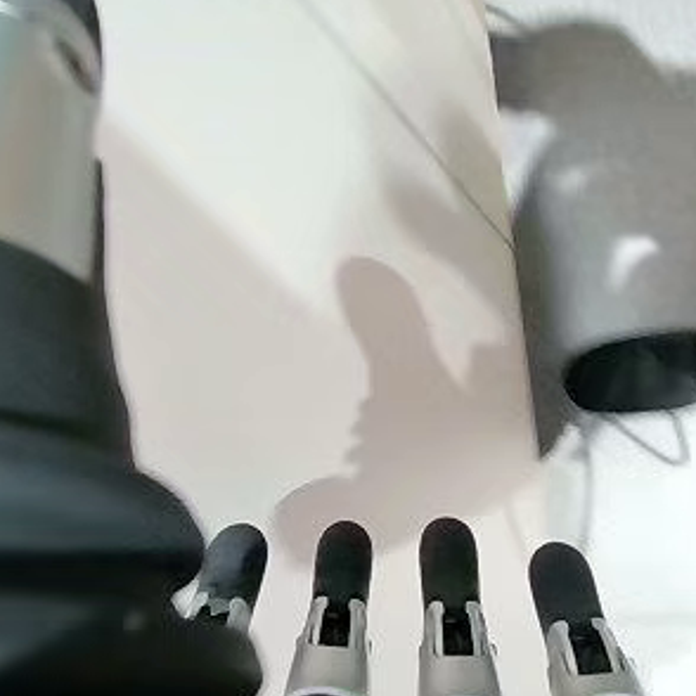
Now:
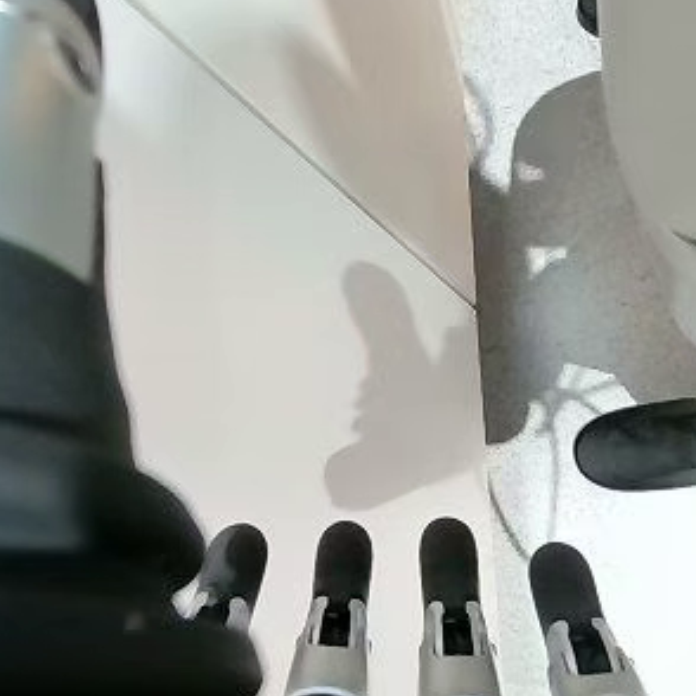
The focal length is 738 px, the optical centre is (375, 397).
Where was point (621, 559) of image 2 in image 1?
[668, 491]
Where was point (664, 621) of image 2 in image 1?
out of view
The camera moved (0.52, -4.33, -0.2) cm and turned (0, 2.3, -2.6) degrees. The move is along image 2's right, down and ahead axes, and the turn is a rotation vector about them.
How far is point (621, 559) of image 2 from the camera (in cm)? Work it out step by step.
Same point in image 1: (668, 491)
Lens distortion: small
With the camera's turn undone = (668, 491) rotated by (0, -2.3, 2.6) degrees = (630, 502)
Parallax in y = 502 − 559 = -57 px
Pixels from centre = 502 − 397 = 105 px
Depth = (focal length × move down − pixels from centre × move ahead) ÷ parallax = (738 × (-4.33) − 105 × (-0.2)) ÷ (-57) = (-3195.54 − (-21)) ÷ (-57) = -3174.54 ÷ (-57) = 55.7 cm
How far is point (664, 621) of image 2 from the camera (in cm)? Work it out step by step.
Same point in image 1: out of view, so can't triangulate
Depth ≈ 54.3 cm
